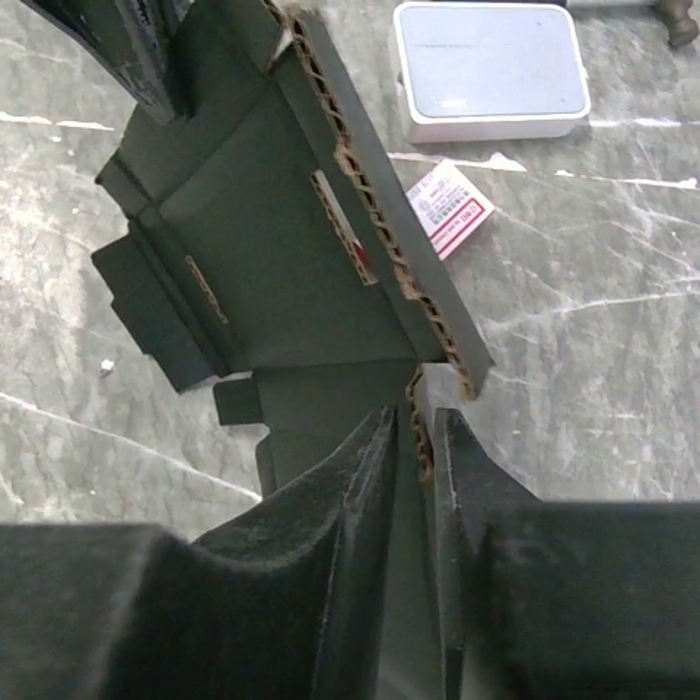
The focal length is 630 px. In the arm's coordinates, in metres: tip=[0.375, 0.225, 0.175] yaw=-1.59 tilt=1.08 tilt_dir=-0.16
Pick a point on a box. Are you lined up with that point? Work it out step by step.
Box: at (490, 73)
Where the gripper would land if it went straight down: (341, 449)
Gap right in the picture ≈ 0.070 m
Gap up in the picture ≈ 0.199 m
Picture right, in the arm's axes = (cos(yaw), sin(yaw)) = (cos(-1.59), sin(-1.59)) = (-0.019, -1.000)
Picture up, in the arm's axes = (-sin(yaw), cos(yaw)) = (1.000, -0.019)
Move = gap right · picture right + gap up · picture up = 0.070 · (-0.019, -1.000) + 0.199 · (1.000, -0.019) = (0.198, -0.074) m
New position = tip + move = (0.375, 0.225) + (0.198, -0.074) = (0.573, 0.151) m
Length of the move = √(0.198² + (-0.074)²) = 0.211 m
Lined up (within 0.02 m)? 0.211 ≥ 0.02, so no
